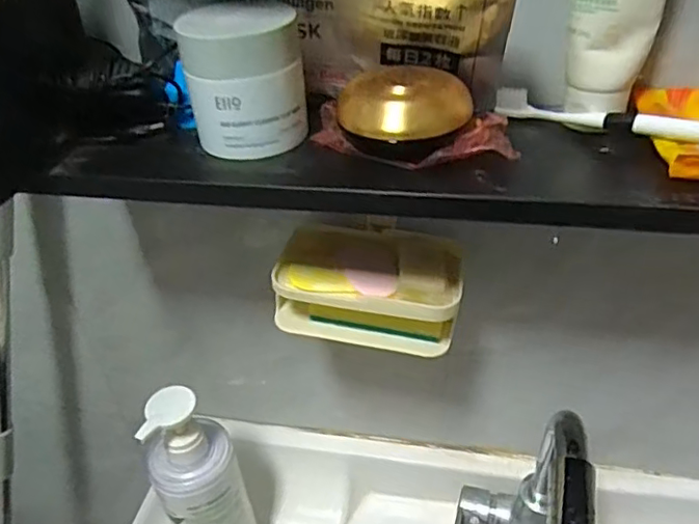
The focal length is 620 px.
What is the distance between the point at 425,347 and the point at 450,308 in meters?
0.039

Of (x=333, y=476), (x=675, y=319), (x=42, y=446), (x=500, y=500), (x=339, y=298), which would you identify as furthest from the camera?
(x=42, y=446)

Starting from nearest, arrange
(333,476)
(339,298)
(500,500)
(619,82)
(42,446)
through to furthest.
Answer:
(619,82) < (339,298) < (500,500) < (333,476) < (42,446)

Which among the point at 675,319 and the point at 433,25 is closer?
the point at 433,25

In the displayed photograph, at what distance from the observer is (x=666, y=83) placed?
397 mm

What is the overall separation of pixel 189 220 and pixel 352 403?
25.5 cm

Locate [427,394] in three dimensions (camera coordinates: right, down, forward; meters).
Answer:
(0.078, 0.135, 0.613)

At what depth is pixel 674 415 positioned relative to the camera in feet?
1.900

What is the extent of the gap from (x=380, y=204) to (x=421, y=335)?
0.125 metres

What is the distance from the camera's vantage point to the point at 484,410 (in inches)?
24.17

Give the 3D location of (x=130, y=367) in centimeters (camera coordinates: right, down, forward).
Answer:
(-24.8, 12.1, 68.9)

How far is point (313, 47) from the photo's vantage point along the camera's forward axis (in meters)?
0.414

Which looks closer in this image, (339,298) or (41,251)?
(339,298)

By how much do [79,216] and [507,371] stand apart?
42.0cm

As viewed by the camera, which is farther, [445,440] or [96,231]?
[445,440]

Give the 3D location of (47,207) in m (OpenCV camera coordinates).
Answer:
(-0.269, -0.047, 0.552)

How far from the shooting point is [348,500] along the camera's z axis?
67.0 cm

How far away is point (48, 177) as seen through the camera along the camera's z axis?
1.242 feet

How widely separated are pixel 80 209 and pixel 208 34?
0.835ft

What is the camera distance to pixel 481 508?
0.591 meters

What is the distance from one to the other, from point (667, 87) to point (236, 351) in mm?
441

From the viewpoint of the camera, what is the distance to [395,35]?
0.397 meters

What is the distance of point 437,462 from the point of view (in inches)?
25.95
